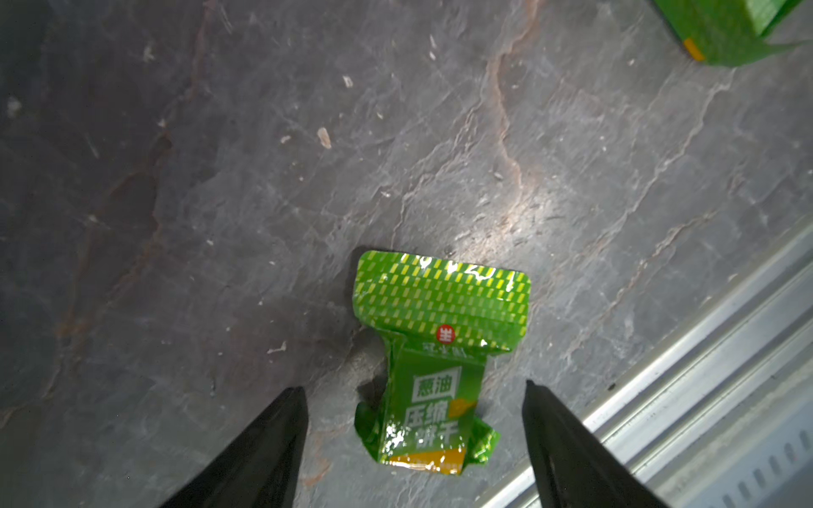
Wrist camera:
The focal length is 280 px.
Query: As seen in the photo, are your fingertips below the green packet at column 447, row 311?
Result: Yes
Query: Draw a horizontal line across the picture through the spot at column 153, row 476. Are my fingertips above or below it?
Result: Above
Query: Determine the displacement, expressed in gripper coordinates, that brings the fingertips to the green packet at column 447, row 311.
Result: Right: 0.5 inches, up: 0.8 inches, forward: 0.9 inches
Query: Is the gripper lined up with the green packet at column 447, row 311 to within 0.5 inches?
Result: No
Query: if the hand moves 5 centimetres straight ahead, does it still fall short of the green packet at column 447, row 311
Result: No
